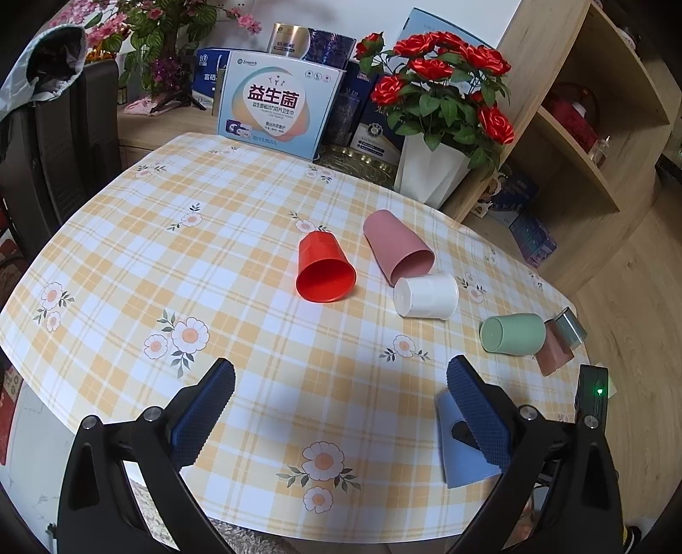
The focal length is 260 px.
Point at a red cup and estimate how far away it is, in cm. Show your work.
Location: (325, 278)
Opposite edges: (324, 302), (329, 233)
Apparent size = √((329 − 324)² + (302 − 233)²) = 69 px
True size ≈ 8.2 cm
Depth = focal length × true size ÷ apparent size = 260 × 8.2 ÷ 69 = 30.9 cm
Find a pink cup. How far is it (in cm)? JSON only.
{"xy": [401, 255], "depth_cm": 31.8}
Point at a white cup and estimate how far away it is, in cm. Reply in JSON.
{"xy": [432, 295], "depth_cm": 30.4}
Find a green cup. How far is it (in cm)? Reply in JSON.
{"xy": [519, 333], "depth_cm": 31.7}
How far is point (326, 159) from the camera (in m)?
0.62
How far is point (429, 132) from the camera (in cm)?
41.4
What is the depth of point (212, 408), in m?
0.09
